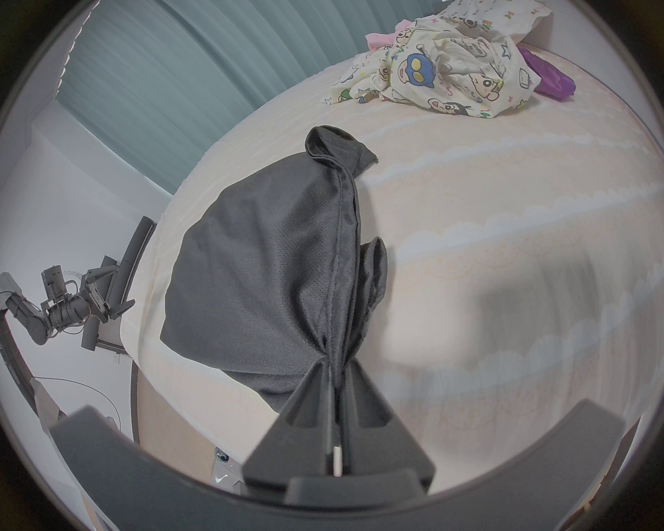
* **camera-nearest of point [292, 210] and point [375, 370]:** point [375, 370]
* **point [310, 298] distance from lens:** 0.105 m
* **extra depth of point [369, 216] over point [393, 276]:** 0.027 m
